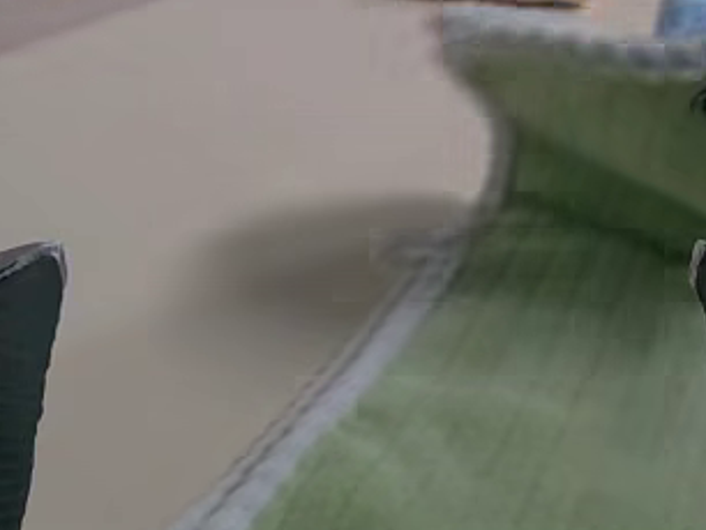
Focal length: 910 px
[INFO] the point at (284, 284) depth (from camera): 32 cm
[INFO] the point at (637, 323) to the point at (614, 289) dist: 2 cm
[INFO] camera depth of the point at (511, 231): 35 cm
[INFO] distance from camera to the point at (183, 485): 23 cm
[INFO] the point at (416, 332) depth estimate: 30 cm
[INFO] the point at (511, 86) z distance from camera: 32 cm
[INFO] estimated depth of the point at (614, 289): 33 cm
